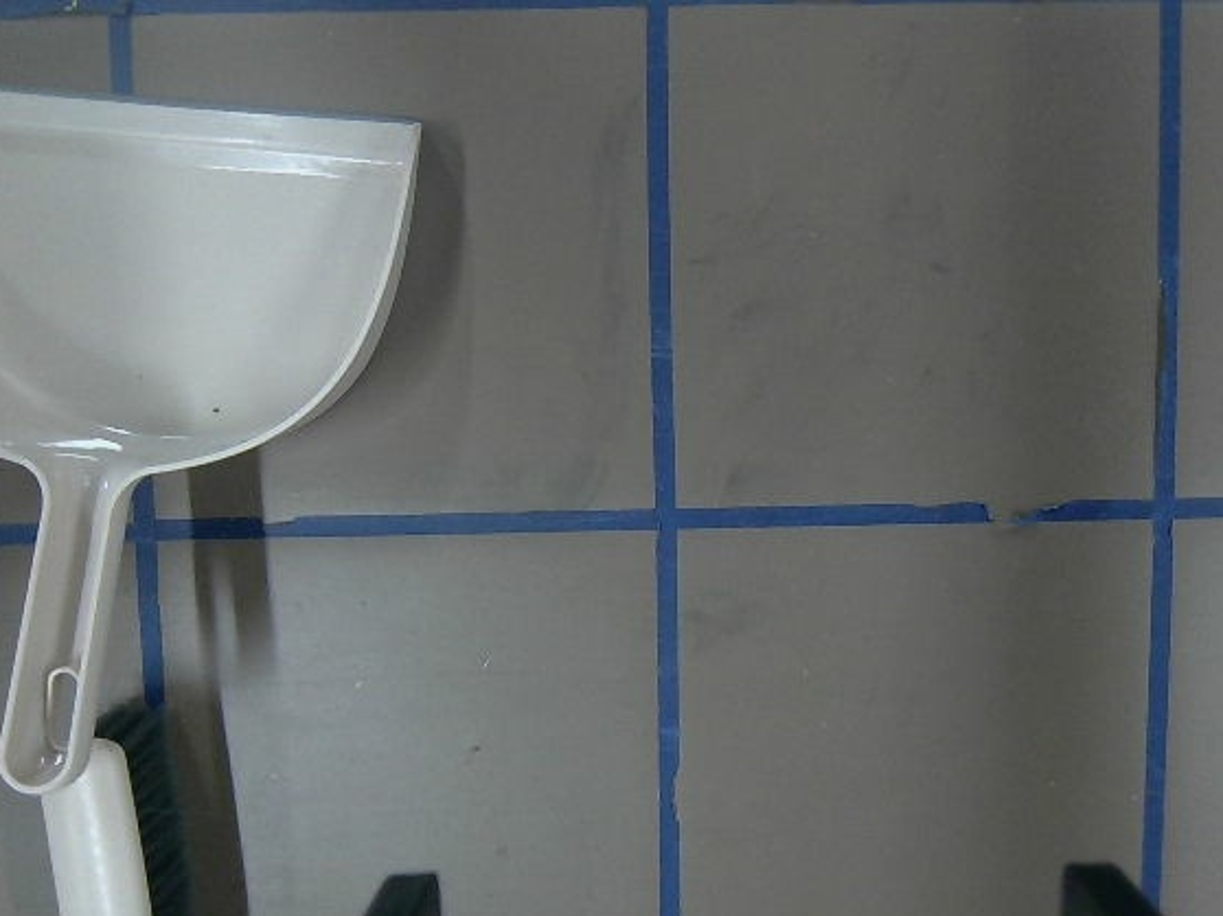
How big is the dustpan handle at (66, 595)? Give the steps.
Physical size ≈ 12.7 cm
Edge pixels: (33, 794), (87, 474)
Size in the image = √((87 - 33)² + (794 - 474)²) = 325 px
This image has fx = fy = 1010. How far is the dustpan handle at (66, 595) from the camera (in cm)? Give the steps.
Depth = focal length × physical size / size in the image = 1010 × 12.7 / 325 = 39.5 cm
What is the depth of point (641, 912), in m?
0.496
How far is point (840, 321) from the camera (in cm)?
47.2
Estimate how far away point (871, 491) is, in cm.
48.0
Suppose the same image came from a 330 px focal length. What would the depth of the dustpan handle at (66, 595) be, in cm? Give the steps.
Depth = focal length × physical size / size in the image = 330 × 12.7 / 325 = 12.9 cm
